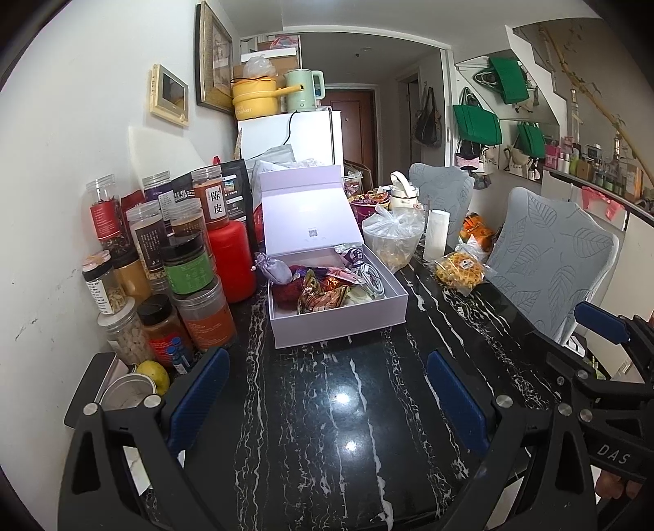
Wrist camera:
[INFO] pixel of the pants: Not found.
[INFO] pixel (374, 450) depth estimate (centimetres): 22.8
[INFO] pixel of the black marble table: (347, 408)
